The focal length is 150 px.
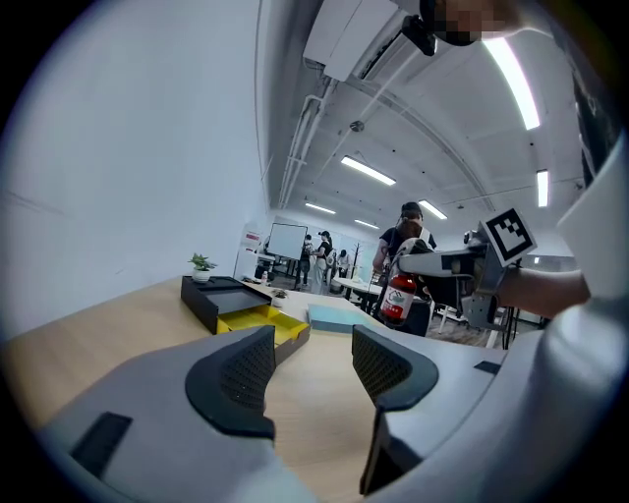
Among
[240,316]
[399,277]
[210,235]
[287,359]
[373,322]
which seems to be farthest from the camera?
[210,235]

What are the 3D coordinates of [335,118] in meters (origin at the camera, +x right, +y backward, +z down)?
(0.406, -2.348, -2.652)

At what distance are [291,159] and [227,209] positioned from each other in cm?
204.3

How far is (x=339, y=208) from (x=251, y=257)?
13.556ft

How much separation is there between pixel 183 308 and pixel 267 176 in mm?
3345

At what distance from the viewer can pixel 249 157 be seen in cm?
140.9

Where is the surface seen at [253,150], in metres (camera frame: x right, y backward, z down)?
(-0.719, -1.455, -1.172)

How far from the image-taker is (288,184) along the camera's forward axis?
13.031ft

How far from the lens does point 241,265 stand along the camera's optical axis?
2124mm

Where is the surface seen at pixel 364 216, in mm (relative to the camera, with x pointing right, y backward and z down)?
(1872, -5446, -1343)

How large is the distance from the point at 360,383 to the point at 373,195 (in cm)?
577.6

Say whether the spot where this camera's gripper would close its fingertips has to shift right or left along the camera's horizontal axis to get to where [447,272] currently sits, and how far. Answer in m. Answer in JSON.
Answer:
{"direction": "right", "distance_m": 0.157}

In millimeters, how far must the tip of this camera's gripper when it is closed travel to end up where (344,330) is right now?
466

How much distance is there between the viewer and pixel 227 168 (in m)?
0.975

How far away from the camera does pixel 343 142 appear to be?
302.8cm

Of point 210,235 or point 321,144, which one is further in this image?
point 321,144

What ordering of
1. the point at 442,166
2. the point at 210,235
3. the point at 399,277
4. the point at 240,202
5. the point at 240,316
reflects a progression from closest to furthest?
the point at 399,277
the point at 240,316
the point at 210,235
the point at 240,202
the point at 442,166

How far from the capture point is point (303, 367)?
28.2 centimetres

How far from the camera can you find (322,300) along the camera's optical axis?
897mm

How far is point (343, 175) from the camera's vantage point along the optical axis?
4.395m

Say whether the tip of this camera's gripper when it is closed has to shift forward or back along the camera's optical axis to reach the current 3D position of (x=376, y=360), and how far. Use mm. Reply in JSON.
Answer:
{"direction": "back", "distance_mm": 41}

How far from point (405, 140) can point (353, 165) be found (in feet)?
4.378

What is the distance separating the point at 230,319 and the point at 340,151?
417.5 centimetres

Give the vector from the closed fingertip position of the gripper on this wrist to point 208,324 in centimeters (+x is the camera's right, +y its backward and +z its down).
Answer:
(-27.9, -19.9, 13.4)

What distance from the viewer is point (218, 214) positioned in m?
1.078

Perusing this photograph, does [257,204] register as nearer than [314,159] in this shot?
Yes

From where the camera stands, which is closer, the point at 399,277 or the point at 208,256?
the point at 399,277
